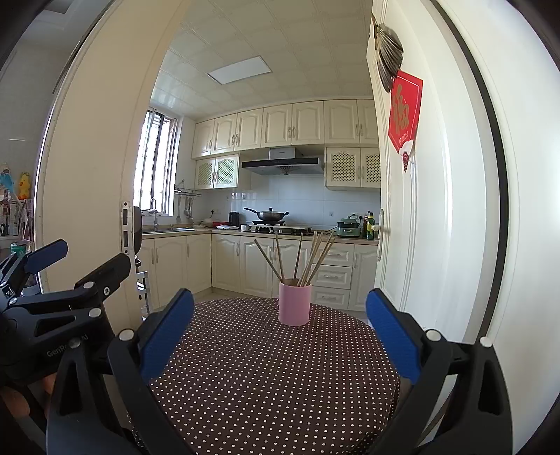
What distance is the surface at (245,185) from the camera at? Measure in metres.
Roughly 2.65 m.
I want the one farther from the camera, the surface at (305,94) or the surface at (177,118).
The surface at (177,118), by depth.
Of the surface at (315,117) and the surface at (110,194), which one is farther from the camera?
I think the surface at (315,117).
